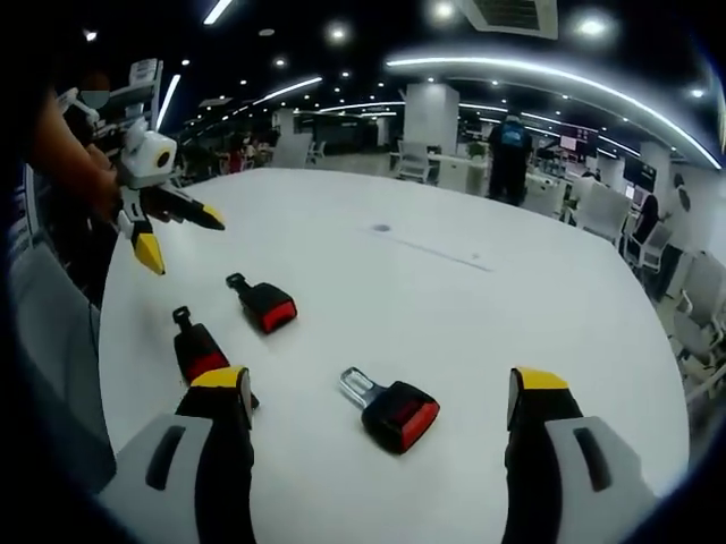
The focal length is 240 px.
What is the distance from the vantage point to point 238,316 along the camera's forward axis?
278mm

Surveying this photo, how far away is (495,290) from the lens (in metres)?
0.35

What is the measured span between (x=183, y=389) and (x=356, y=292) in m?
0.26

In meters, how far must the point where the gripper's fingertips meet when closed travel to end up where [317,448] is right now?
0.10

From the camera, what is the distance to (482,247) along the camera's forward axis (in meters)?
0.50

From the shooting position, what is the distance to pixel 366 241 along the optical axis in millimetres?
491

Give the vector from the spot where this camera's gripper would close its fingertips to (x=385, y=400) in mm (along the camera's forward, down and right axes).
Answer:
(46, 44, 8)

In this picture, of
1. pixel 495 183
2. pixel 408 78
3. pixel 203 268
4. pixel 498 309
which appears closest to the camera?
pixel 498 309

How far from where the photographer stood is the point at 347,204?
2.359ft

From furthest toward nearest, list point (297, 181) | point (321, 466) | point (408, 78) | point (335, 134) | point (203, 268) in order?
1. point (335, 134)
2. point (408, 78)
3. point (297, 181)
4. point (203, 268)
5. point (321, 466)

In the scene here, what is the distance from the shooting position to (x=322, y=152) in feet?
15.66

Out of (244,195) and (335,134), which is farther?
(335,134)

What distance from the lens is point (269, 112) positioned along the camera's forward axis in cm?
463.2

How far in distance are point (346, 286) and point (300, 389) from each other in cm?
18.0

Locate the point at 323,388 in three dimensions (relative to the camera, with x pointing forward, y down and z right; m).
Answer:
(0.203, 0.112, -0.044)

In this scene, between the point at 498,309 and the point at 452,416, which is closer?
the point at 452,416

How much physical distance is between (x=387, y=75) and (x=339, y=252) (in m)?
5.41

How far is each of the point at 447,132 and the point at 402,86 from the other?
149.4 cm

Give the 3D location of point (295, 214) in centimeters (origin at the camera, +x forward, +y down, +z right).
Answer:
(62.6, -14.8, -20.5)

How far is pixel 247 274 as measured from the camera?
367 mm

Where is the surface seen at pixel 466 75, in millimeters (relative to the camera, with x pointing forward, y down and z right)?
(3306, -3839, 1911)

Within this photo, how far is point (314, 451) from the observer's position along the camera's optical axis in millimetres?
146

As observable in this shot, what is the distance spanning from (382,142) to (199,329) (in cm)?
565.3

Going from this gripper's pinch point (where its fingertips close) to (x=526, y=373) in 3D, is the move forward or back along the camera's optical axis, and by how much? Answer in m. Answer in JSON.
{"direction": "back", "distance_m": 0.043}

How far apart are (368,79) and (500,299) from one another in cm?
570.1

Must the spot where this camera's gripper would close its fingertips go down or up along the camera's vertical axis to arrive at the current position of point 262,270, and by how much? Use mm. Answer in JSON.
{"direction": "up", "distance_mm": 59}

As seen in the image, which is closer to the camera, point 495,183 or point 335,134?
point 495,183
